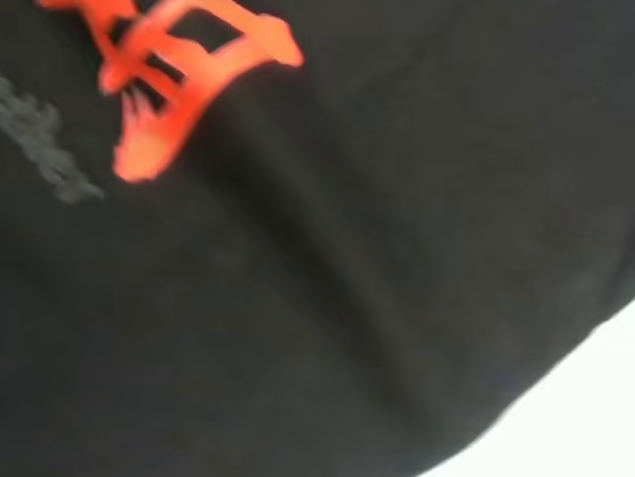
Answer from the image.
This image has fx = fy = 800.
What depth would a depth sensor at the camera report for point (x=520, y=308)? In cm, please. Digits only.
21.7

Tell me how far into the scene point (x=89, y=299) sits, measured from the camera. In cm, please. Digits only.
21.7

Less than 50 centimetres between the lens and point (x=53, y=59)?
Yes

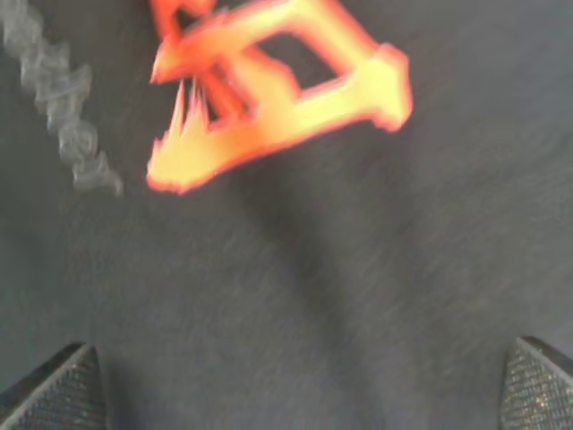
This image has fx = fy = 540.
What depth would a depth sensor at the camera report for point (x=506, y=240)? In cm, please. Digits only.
11.6

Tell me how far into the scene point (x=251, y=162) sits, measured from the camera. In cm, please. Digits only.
11.5

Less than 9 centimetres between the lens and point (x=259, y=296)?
No

